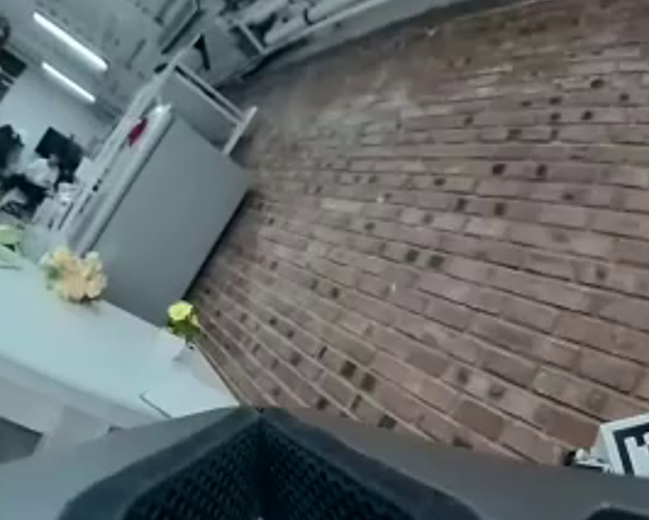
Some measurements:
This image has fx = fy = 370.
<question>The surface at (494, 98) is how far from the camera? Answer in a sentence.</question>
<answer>The depth at the surface at (494, 98) is 3.6 ft.</answer>
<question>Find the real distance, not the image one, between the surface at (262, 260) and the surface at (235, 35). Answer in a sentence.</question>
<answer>The direct distance between the surface at (262, 260) and the surface at (235, 35) works out to 6.4 ft.</answer>
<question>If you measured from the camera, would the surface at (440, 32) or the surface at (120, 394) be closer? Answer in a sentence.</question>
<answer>The nearer to the camera, of the surface at (440, 32) and the surface at (120, 394), is the surface at (120, 394).</answer>
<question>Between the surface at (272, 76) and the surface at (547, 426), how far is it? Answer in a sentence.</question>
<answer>Measured in 3D, the distance from the surface at (547, 426) to the surface at (272, 76) is 8.7 ft.</answer>
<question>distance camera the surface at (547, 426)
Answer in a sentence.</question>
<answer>The camera is separated from the surface at (547, 426) by 2.1 ft.</answer>
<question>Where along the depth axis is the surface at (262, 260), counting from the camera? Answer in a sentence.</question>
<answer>From the look of it, the surface at (262, 260) is 4.9 ft from the camera.</answer>
